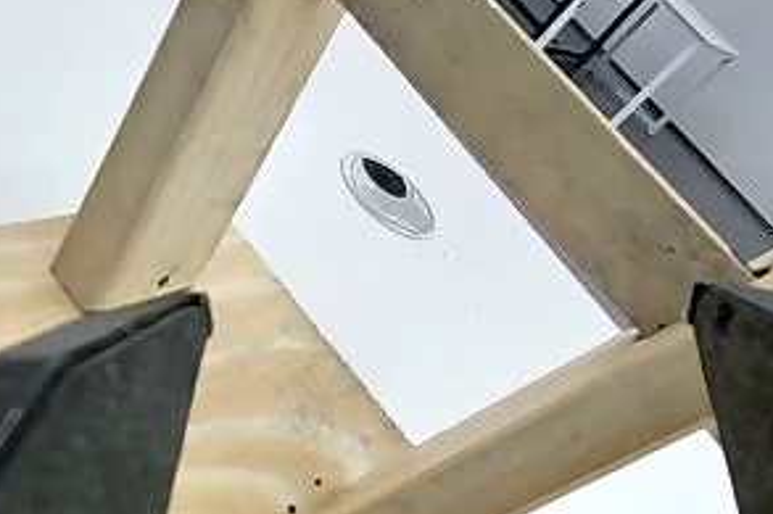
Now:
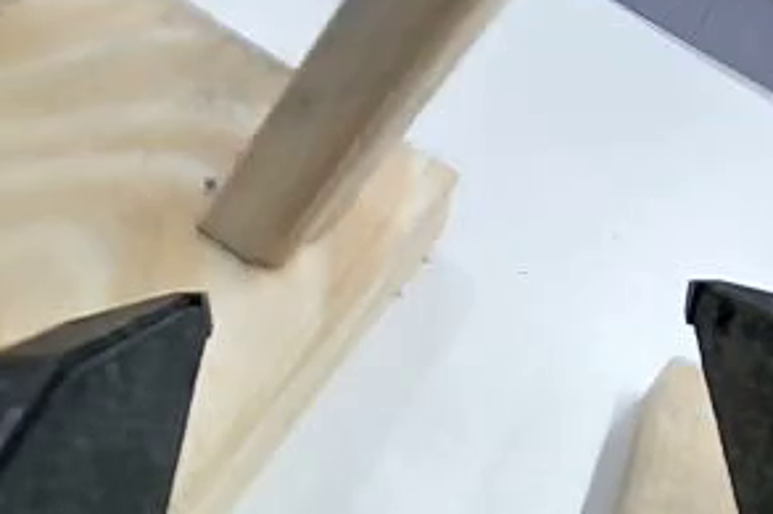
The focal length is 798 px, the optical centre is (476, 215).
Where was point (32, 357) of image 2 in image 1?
on the gripper
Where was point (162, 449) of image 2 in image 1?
on the gripper
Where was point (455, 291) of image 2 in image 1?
out of view
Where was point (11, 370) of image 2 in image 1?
on the gripper
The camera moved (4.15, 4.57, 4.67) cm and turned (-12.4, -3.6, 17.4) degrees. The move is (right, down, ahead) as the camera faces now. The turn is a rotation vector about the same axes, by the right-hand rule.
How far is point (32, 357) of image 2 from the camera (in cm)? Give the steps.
In image 1: it moves with the camera, so can't triangulate
Estimated depth ≈ 7.2 cm
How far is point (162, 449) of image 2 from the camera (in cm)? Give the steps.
In image 1: it moves with the camera, so can't triangulate
Estimated depth ≈ 8.8 cm
